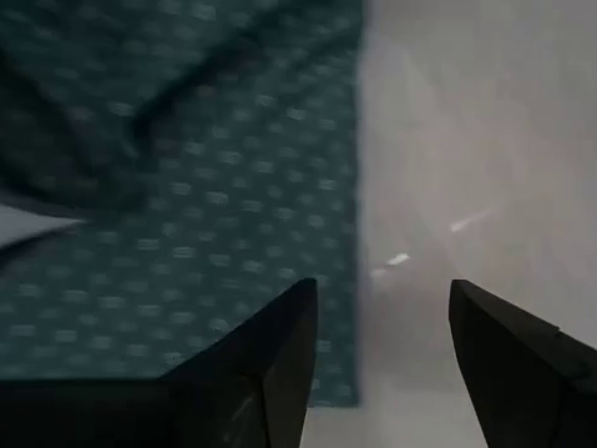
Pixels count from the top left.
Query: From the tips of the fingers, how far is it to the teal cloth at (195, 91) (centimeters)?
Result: That's about 10.6 centimetres.
